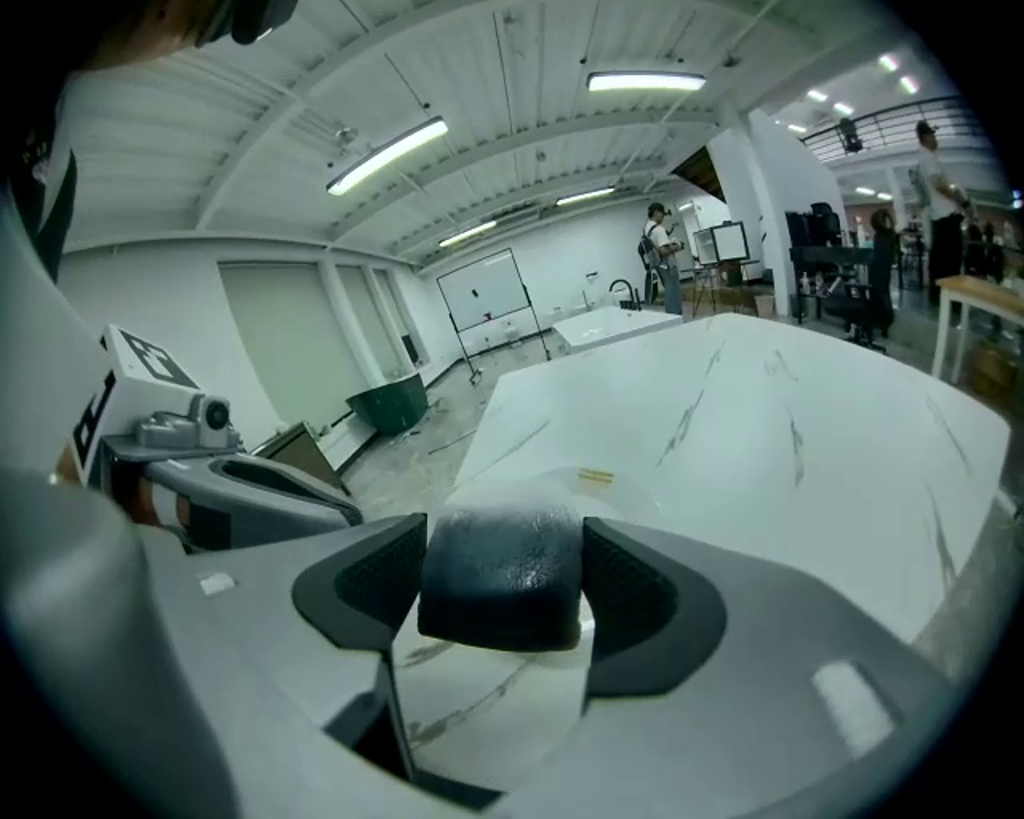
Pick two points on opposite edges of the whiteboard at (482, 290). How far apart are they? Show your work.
Physical size ≈ 94.0 cm
Edge pixels: (472, 262), (493, 319)
Apparent size = √((493 - 472)² + (319 - 262)²) = 61 px
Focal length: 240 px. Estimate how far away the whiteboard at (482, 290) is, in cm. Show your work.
Distance = focal length · physical size / apparent size = 240 · 94.0 / 61 = 369.8 cm
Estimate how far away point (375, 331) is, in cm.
378.6
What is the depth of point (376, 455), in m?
2.574
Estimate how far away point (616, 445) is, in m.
0.263
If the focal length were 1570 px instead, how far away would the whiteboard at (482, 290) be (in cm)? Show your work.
Distance = focal length · physical size / apparent size = 1570 · 94.0 / 61 = 2419.3 cm
